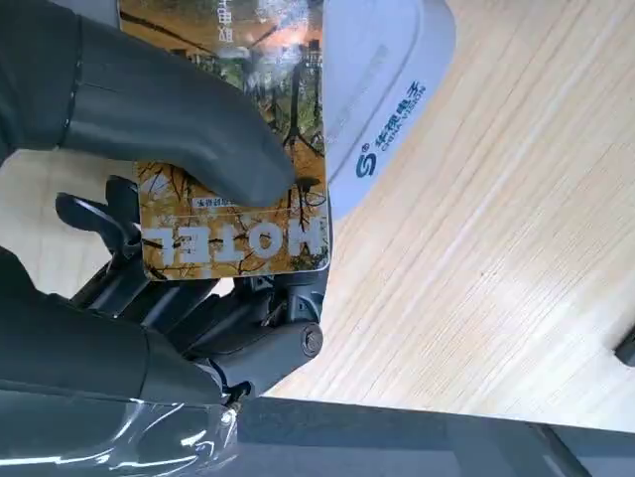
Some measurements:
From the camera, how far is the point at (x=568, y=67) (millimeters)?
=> 198 mm
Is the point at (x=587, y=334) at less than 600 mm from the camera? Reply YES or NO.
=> YES
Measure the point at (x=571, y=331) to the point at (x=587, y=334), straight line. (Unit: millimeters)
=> 19 mm
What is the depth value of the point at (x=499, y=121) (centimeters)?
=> 20.1 cm
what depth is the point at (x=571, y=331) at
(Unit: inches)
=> 12.9 in
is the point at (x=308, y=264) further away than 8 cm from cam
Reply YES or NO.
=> YES
